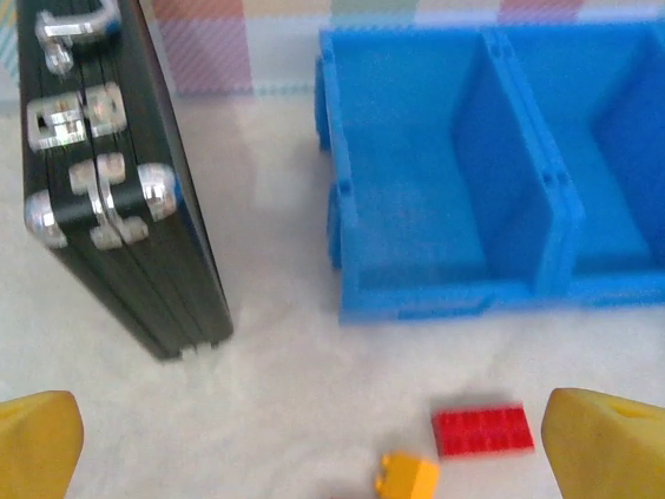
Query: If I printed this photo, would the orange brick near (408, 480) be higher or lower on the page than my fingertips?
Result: The orange brick near (408, 480) is lower in the photo.
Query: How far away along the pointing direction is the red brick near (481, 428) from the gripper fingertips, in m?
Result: Moving straight along its axis, the tool tip reaches the level of the red brick near (481, 428) after 0.166 meters.
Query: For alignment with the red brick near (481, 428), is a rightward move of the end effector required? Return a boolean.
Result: True
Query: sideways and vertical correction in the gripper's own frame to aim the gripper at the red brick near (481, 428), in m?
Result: Aligning the claw with the red brick near (481, 428) in the tool frame takes 0.123 meters to the right and 0.190 meters down.
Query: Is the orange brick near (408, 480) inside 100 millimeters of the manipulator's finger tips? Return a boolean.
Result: False
